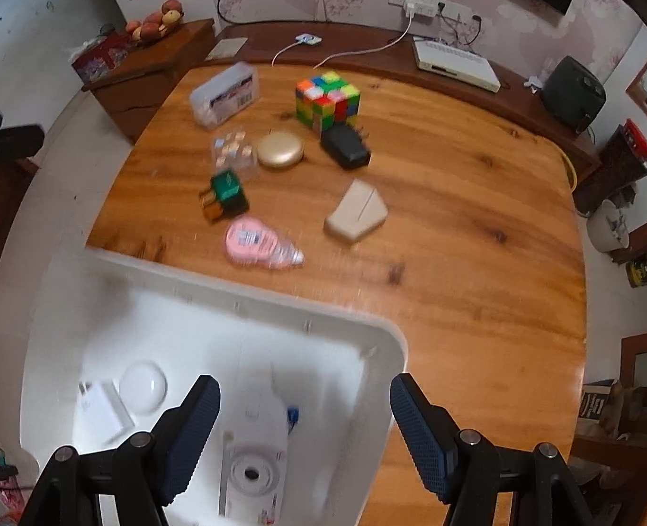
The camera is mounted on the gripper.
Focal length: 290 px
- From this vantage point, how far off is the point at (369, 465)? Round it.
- It's roughly 15 centimeters from the lens.
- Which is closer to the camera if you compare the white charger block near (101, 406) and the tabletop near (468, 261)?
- The white charger block is closer to the camera.
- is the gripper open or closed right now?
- it's open, with a wide gap between its jaws.
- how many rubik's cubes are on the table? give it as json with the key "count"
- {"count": 1}
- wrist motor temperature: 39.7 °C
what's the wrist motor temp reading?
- 39.7 °C
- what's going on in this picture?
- a robot gripper is over a wooden table with a rubik's cube and other small items on it, next to a white tub holding a few white objects.
